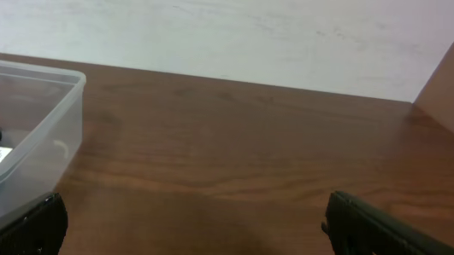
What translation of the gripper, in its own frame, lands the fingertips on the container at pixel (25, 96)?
Left: 21.5 centimetres, down: 5.7 centimetres, forward: 25.9 centimetres.
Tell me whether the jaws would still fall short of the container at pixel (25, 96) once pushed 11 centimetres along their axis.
Yes.
